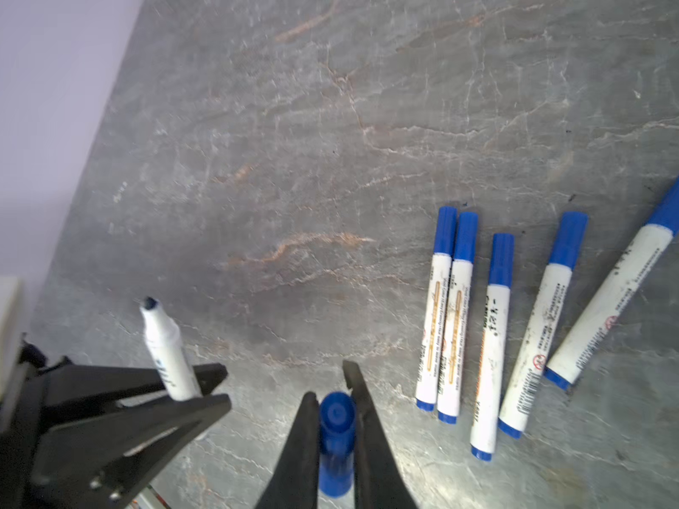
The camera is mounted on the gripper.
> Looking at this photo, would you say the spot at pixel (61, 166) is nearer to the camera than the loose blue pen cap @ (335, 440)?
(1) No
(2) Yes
(1) No
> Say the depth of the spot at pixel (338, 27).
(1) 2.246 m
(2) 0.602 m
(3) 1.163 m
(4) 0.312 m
(4) 0.312 m
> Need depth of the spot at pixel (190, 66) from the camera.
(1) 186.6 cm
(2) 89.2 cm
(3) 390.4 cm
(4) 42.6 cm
(4) 42.6 cm
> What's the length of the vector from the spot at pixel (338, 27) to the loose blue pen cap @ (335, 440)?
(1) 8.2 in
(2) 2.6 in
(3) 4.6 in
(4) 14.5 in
(4) 14.5 in
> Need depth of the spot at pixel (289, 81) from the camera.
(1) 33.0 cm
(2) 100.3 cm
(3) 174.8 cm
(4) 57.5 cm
(1) 33.0 cm
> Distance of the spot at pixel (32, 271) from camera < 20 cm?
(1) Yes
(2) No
(2) No
